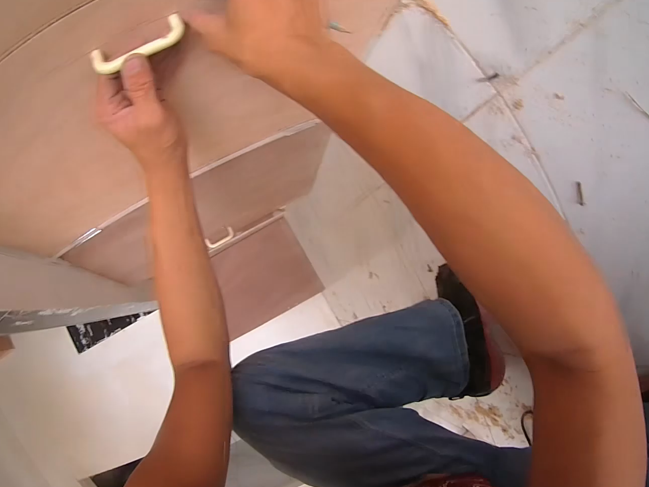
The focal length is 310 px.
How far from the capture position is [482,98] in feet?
1.038

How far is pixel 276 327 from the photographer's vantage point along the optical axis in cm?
144.9

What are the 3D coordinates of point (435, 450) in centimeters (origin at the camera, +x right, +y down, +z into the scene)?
(15.5, 28.6, 34.1)

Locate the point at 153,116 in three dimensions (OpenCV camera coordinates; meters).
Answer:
(-0.142, -0.105, 0.214)

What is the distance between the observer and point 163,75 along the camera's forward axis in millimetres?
245

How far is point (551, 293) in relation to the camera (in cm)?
12.3

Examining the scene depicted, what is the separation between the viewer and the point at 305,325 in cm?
150.2

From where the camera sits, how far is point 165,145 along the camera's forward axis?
9.44 inches

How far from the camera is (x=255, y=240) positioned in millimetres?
1388

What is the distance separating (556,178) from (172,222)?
42.5 cm

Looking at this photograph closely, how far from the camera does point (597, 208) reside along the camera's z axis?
24.2cm

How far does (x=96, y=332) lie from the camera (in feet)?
4.395

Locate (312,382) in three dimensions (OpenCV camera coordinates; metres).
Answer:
(-0.015, 0.174, 0.361)
